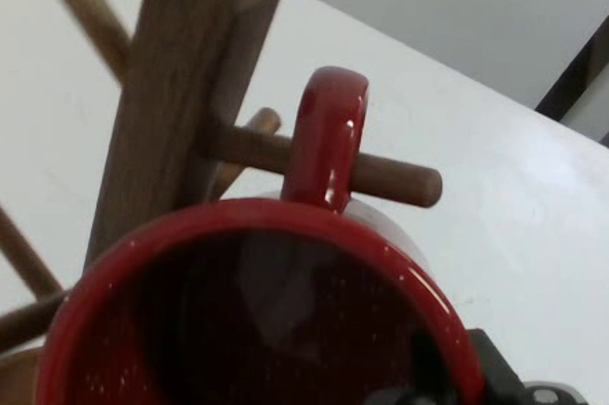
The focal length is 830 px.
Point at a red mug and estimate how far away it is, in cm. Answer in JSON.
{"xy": [239, 317], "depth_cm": 23.6}
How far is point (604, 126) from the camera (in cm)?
116.1
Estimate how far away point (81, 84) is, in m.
0.548
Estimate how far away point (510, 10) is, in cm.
105.4
